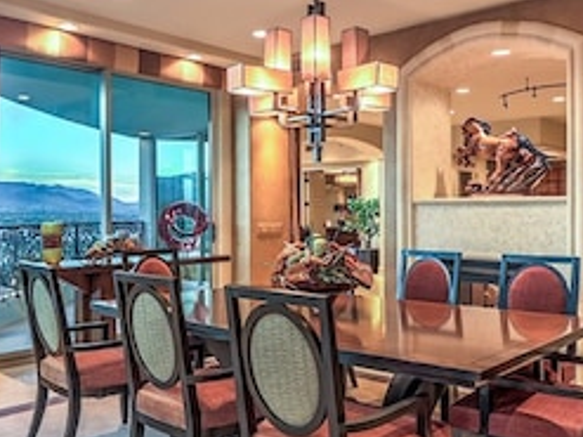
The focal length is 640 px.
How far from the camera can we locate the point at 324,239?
3.17m

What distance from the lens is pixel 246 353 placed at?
7.15ft

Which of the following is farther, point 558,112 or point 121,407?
point 558,112

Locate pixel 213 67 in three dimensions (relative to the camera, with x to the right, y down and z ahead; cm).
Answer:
(-77, -154, 646)

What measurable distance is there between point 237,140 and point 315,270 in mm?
3889

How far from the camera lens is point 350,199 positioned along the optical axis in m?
15.4

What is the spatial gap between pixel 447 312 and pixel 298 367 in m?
1.22

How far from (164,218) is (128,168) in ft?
2.61

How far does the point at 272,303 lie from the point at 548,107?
28.0ft

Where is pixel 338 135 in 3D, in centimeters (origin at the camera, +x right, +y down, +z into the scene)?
(86, -147, 1119)

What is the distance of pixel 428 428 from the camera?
87.8 inches

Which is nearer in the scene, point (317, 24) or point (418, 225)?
point (317, 24)

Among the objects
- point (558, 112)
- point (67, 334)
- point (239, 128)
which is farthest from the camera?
point (558, 112)

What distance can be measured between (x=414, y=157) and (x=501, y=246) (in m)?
1.06

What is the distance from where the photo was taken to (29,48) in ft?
16.5

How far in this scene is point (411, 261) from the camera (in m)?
3.90

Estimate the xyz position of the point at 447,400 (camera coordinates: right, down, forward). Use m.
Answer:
(0.68, 0.78, 2.75)

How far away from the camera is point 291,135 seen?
22.8ft

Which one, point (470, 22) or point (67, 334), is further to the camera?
point (470, 22)

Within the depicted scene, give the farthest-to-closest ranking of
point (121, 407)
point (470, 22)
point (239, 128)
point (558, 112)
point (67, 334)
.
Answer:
point (558, 112), point (239, 128), point (470, 22), point (121, 407), point (67, 334)

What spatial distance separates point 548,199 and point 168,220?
3.10 meters

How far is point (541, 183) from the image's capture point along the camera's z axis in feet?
16.2

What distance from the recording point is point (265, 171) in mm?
6703
